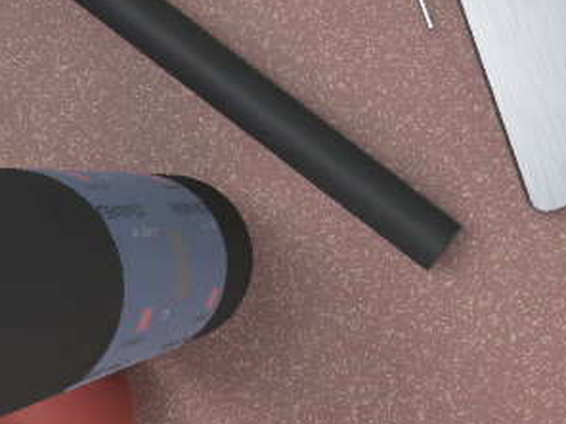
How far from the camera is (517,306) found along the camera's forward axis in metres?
0.491

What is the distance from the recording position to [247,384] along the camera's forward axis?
522 millimetres

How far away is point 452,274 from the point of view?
0.498 m

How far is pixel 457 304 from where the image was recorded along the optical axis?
0.498 meters

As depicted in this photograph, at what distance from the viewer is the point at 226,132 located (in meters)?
0.522
